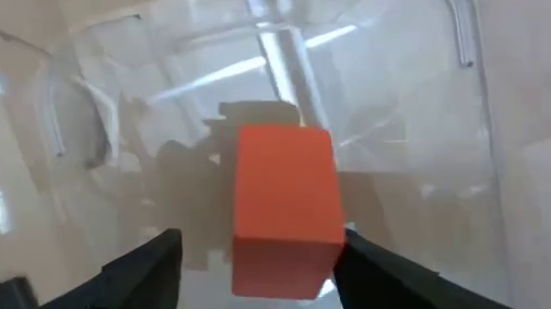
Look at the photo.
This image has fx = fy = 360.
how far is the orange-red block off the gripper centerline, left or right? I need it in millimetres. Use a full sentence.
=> The side-to-side move that centers the gripper on the orange-red block is 5mm right.
